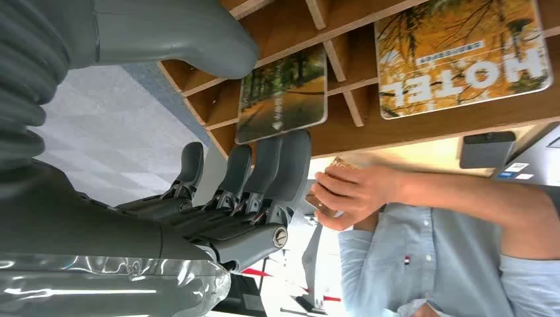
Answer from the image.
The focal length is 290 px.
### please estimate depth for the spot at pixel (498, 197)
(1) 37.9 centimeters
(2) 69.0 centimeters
1

